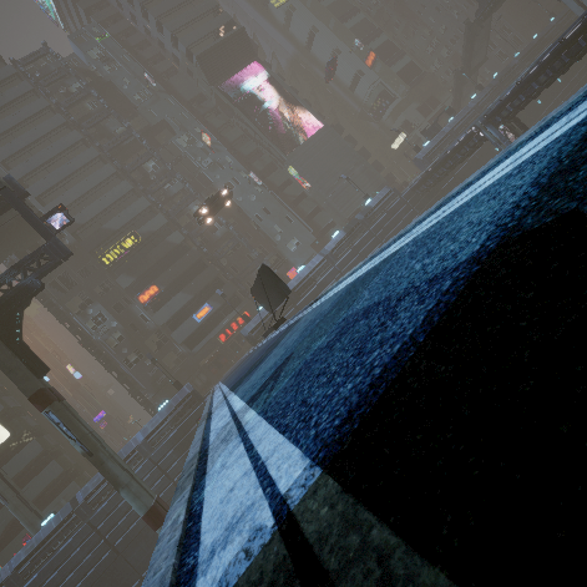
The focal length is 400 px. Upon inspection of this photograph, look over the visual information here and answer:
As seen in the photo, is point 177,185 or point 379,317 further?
point 177,185

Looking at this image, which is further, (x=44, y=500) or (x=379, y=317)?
(x=44, y=500)

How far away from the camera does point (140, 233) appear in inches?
1893

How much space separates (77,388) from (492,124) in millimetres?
82484

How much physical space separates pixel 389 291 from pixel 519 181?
51.5 inches

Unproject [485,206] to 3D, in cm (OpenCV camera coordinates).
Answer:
(146, -67, 292)

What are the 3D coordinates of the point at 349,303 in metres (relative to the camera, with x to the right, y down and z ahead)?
(0.71, 0.10, 5.01)

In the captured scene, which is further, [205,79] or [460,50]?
[460,50]

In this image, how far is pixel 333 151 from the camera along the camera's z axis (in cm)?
5686

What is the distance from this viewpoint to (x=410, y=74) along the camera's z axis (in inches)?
2749

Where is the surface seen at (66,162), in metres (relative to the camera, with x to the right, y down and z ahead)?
(-27.34, -16.04, 48.08)

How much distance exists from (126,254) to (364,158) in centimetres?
3533

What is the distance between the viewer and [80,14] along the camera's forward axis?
59195mm

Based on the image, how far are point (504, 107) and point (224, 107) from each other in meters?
39.7

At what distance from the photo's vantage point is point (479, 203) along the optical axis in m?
3.19

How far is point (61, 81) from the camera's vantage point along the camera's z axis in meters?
53.0

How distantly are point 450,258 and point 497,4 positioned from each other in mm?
62334

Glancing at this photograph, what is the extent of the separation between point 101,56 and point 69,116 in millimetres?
11464

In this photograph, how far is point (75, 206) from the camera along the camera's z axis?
1873 inches

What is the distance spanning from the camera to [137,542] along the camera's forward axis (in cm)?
3412

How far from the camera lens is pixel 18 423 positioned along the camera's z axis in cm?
4412

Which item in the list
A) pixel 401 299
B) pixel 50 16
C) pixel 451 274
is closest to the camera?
pixel 451 274

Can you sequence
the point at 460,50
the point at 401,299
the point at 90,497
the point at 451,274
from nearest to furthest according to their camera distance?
the point at 451,274 < the point at 401,299 < the point at 90,497 < the point at 460,50
